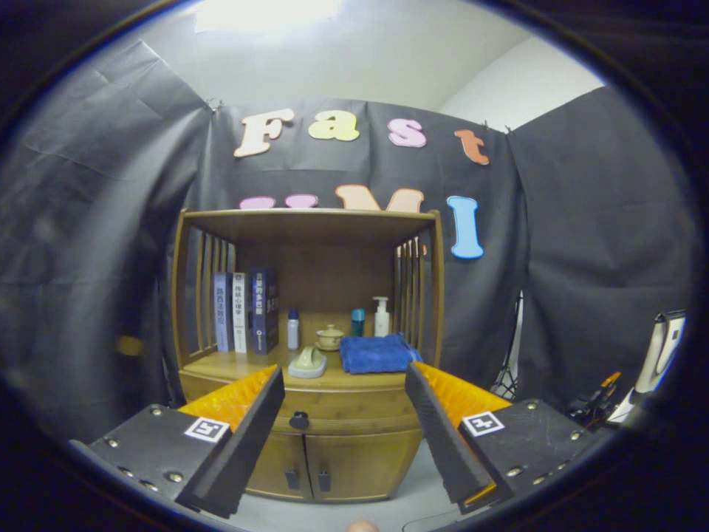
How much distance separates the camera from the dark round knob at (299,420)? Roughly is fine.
~14 in
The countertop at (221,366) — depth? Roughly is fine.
~18 in
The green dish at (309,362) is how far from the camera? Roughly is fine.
~18 in
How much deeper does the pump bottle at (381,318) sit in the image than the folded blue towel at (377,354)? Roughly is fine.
~8 in
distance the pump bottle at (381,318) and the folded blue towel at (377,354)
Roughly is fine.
~8 in
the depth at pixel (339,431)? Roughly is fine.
~15 in
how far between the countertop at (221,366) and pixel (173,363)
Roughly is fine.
~18 in
